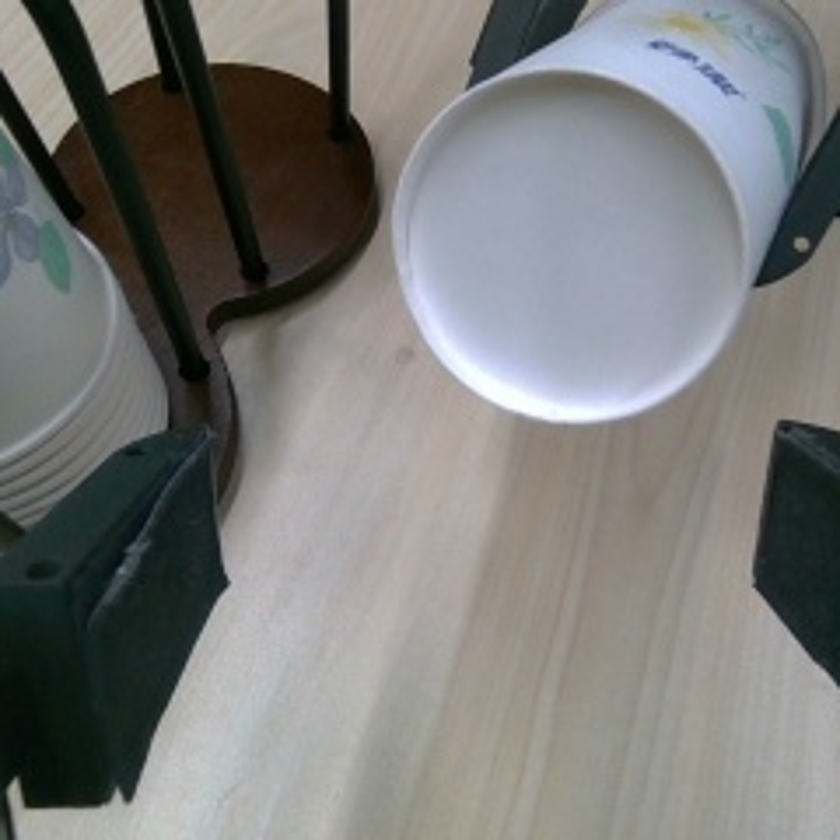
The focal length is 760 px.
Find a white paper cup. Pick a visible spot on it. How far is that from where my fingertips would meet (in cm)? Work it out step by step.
Where the fingertips would meet: pixel (482, 470), depth ≈ 11.4 cm
White paper cup: pixel (600, 176), depth ≈ 10.4 cm
Forward = object depth - fingertip depth = 10.4 - 11.4 = -1.0 cm
Right of the fingertips ≈ 1.5 cm
Down from the fingertips ≈ -4.1 cm
Straight-line distance = √(forward² + right² + down²) = √((-1.0)² + 1.5² + (-4.1)²) = 4.5 cm
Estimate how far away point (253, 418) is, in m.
0.219
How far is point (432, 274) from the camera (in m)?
0.122
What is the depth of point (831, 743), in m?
0.182
